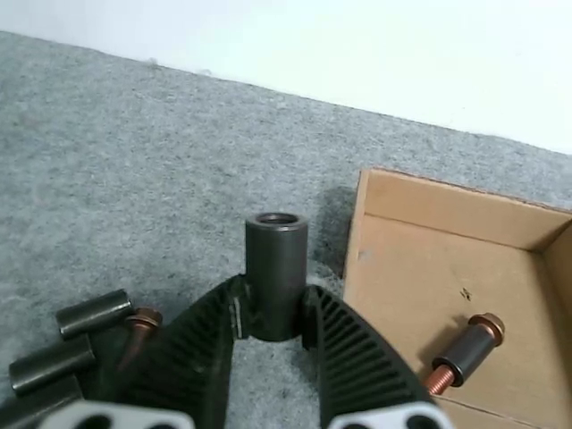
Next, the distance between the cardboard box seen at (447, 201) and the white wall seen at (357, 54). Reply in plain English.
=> In the real scene, the cardboard box seen at (447, 201) and the white wall seen at (357, 54) are separated by 202 millimeters, point to point.
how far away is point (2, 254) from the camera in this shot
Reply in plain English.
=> Seen from the camera, point (2, 254) lies at a depth of 243 millimeters.
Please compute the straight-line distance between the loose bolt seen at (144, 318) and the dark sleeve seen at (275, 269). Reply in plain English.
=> distance from the loose bolt seen at (144, 318) to the dark sleeve seen at (275, 269) is roughly 122 millimeters
